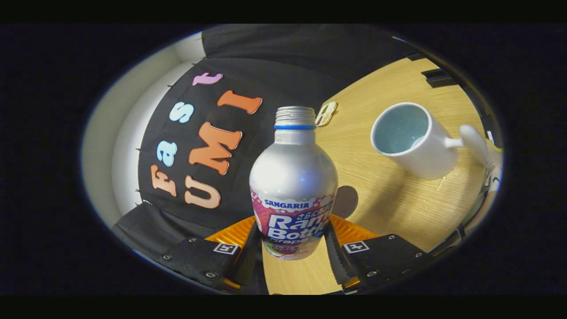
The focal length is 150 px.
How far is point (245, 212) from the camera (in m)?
0.851
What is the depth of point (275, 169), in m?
0.083
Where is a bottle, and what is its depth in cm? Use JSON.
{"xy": [294, 180], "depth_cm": 8.0}
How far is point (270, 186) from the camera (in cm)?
8.2
